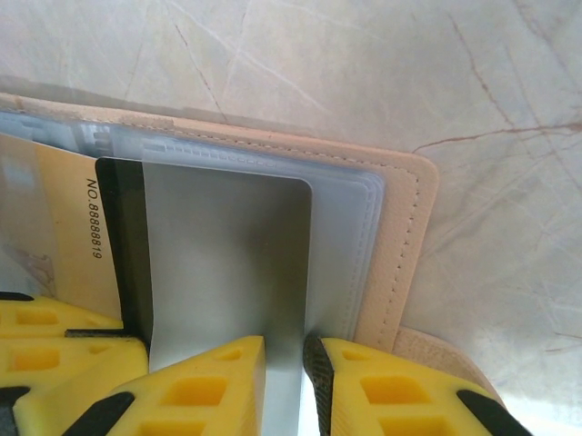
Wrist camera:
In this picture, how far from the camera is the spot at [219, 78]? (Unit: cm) ~7.7 cm.
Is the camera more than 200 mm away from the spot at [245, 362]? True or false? False.
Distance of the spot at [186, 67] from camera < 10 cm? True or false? True.
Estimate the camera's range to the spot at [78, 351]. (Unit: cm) ~8.8 cm.
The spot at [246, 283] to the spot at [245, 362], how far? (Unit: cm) ~2.0 cm.
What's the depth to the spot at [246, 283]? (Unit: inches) ~3.5 in.
